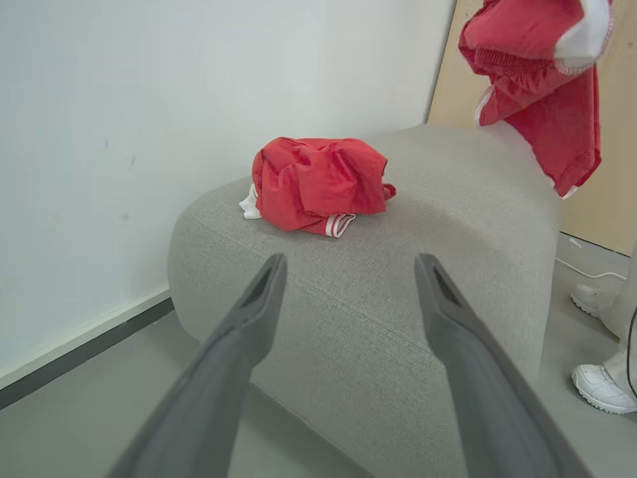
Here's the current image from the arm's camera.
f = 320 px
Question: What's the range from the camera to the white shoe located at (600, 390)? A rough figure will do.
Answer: Approximately 26 in.

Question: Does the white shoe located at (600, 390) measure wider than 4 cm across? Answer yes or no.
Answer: Yes.

